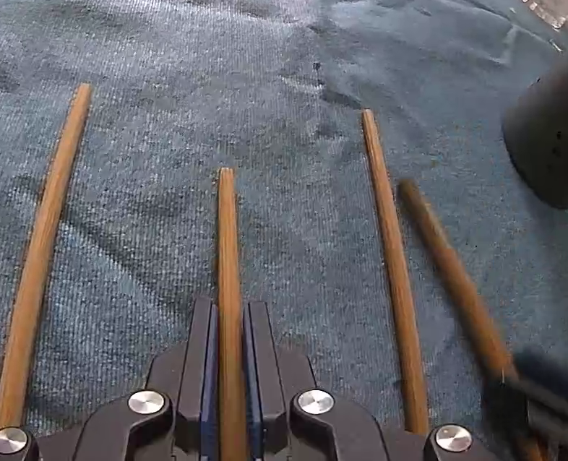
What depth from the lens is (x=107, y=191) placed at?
0.132 m

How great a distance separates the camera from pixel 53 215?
119 millimetres

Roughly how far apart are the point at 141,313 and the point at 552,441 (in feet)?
0.487

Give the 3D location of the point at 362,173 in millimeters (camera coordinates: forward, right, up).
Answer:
(178, 32, 23)

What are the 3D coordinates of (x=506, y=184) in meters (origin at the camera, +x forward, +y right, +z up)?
(0.219, 0.122, 0.023)

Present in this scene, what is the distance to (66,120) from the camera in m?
0.133

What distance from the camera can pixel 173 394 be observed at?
0.273 feet

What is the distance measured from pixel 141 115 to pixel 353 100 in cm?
9.7

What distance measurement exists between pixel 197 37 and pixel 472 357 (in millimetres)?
176

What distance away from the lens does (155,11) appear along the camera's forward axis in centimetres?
17.4

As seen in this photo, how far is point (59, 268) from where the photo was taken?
4.61 inches

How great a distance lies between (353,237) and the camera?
16.3 centimetres

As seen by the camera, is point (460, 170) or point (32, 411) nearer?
point (32, 411)

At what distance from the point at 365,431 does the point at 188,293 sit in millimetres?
74

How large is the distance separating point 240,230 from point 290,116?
0.186 feet

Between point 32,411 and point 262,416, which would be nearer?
point 262,416

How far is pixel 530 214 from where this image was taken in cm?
21.8

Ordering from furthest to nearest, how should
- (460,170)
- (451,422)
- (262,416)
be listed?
(460,170)
(451,422)
(262,416)

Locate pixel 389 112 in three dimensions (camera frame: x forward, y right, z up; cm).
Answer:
(20.2, 5.1, 5.5)

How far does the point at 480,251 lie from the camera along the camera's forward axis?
0.618ft

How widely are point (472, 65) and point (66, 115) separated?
0.801ft

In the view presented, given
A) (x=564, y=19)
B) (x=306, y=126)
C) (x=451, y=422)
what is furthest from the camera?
(x=564, y=19)
